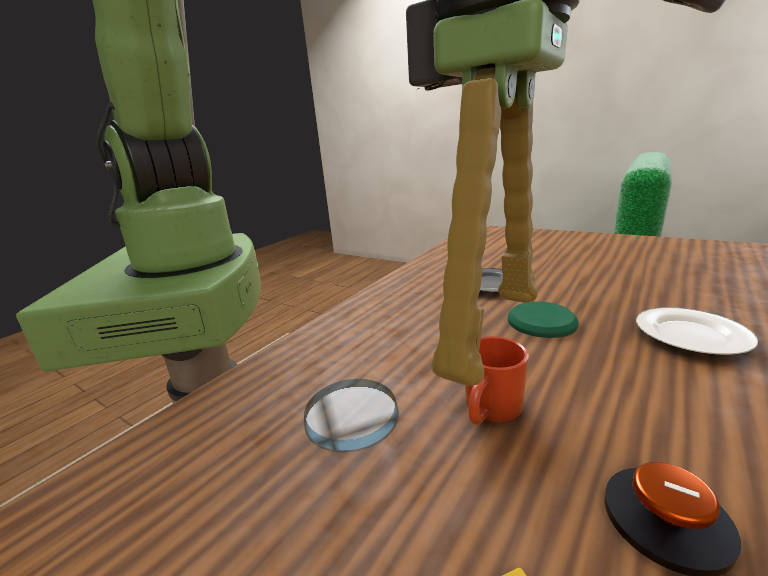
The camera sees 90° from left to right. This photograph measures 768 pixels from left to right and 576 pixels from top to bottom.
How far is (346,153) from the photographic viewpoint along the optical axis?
3339 mm

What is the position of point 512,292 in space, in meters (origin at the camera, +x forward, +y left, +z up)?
(0.280, -0.094, -0.003)

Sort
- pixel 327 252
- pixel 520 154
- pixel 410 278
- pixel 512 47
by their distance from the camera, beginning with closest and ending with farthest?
pixel 512 47
pixel 520 154
pixel 410 278
pixel 327 252

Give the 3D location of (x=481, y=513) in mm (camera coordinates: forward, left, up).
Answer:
(335, -86, -198)

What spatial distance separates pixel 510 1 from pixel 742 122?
260.1 centimetres

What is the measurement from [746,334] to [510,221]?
522 millimetres

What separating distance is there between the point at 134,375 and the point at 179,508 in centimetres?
203.3

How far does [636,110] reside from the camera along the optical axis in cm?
214.2

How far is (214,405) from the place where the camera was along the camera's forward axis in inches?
19.83

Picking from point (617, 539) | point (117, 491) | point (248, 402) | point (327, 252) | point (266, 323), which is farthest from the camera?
point (327, 252)

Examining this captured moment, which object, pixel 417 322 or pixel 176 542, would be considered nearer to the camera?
pixel 176 542

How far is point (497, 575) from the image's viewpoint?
0.29 m

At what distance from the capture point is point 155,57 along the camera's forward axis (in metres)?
0.53

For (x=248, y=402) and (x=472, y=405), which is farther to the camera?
(x=248, y=402)

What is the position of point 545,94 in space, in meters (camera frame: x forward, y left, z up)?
(2.357, -0.996, 1.194)

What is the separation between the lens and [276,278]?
10.761ft

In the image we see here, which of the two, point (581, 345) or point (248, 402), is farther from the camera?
point (581, 345)

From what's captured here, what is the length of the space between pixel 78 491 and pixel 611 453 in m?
0.54

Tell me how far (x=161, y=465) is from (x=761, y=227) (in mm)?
2813

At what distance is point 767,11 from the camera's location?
1757 millimetres

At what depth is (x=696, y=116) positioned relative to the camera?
2.02 m

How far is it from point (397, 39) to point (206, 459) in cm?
305.9

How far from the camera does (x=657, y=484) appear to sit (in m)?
0.31
